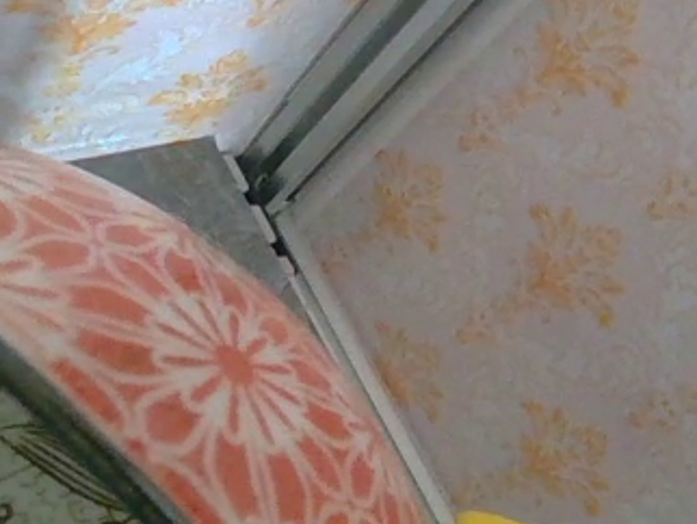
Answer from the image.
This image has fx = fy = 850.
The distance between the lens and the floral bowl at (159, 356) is 5.8 cm.
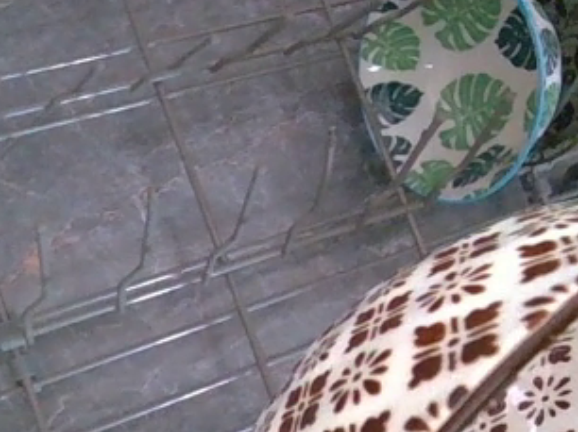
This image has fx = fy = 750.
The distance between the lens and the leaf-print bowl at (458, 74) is 43.6 cm.
